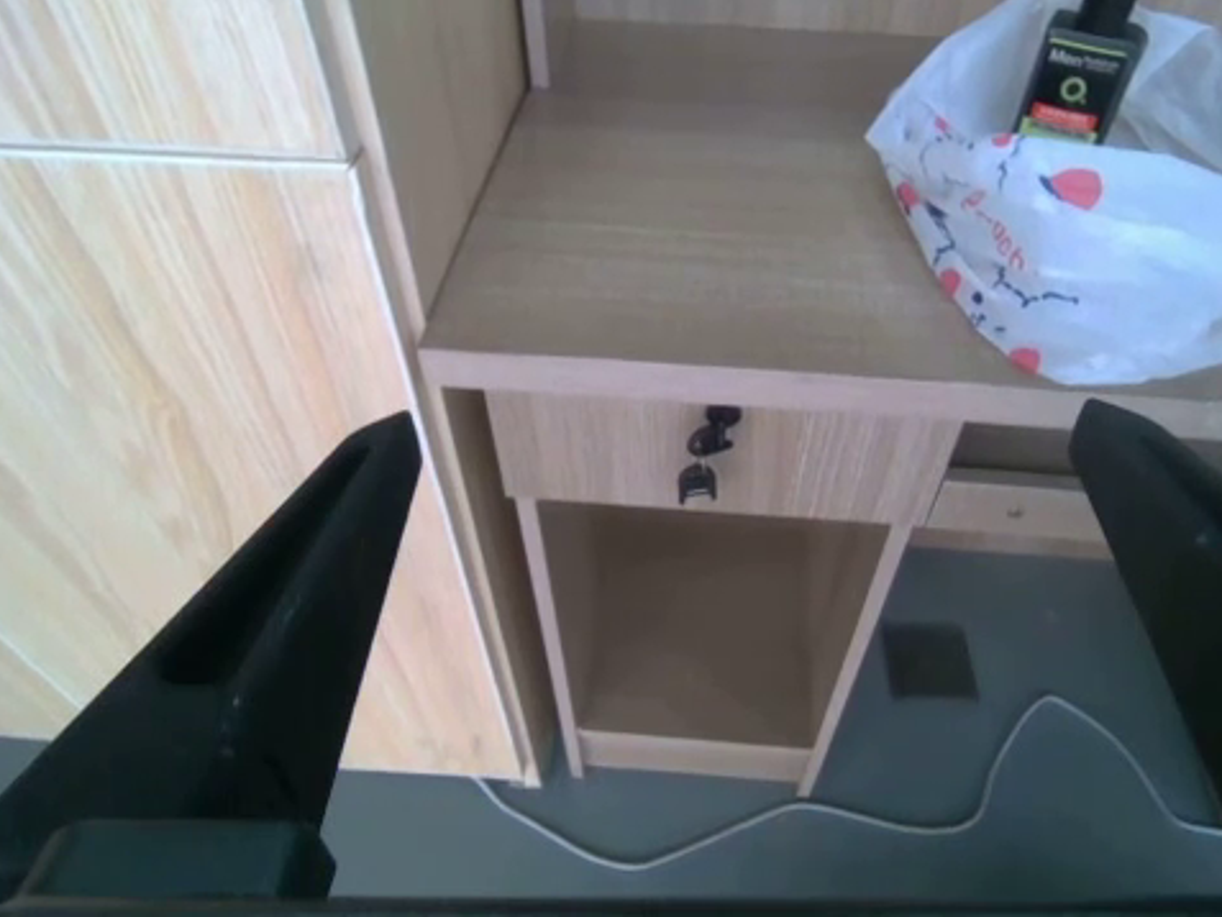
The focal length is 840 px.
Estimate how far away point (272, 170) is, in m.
0.40
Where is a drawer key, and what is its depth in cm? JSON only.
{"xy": [695, 482], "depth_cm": 53.0}
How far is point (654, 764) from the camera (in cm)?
101.5
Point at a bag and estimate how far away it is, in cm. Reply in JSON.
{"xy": [1110, 249], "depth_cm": 42.0}
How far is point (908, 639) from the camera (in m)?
1.15
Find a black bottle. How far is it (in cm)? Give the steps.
Position in the image: (1092, 44)
Edge pixels: (1042, 52), (1127, 81)
Size in the image = sqrt((1127 - 1042)^2 + (81 - 52)^2) = 90 px
True size: about 5.8 cm
Distance from the camera = focal length * true size / size in the image = 840 * 5.8 / 90 = 54.1 cm
